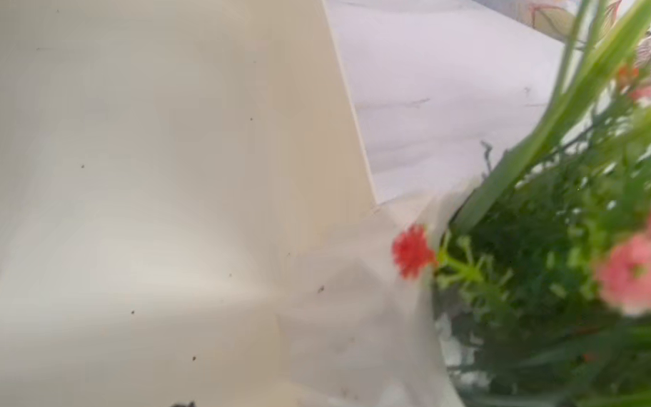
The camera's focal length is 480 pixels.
Range to the held pot at 380,372? In cm, please. Leave out the unit.
Answer: 13.7
Report the depth difference of point 423,86 with respect to point 211,125. In cm, please. Leave out the unit.
Answer: 7.8
Measure the straight-line distance from point 211,125 to the held pot at 380,372. In cm, please. Leave out the unit.
Answer: 19.5
Which is the more distant of point 375,25 and point 41,206?
Answer: point 375,25
Under 44 cm from the camera, point 150,59?
Answer: yes
Point 165,248 and point 427,153: which of them is farther from the lens?
Answer: point 427,153
How far is point 150,59 from point 423,86? In cm, please. Leave out the unit.
Answer: 19.7
